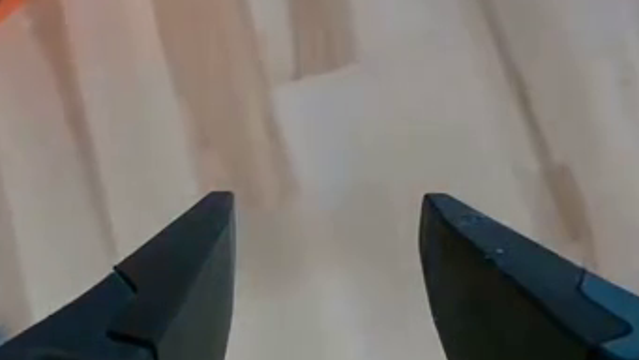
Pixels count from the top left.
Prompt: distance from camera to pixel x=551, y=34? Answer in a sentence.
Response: From the viewpoint of this photo, pixel x=551, y=34 is 25.7 centimetres away.

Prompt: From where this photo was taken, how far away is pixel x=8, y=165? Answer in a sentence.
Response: From the viewpoint of this photo, pixel x=8, y=165 is 27.8 centimetres away.

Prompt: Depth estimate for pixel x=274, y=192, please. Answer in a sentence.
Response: Pixel x=274, y=192 has a depth from the camera of 26.6 centimetres.

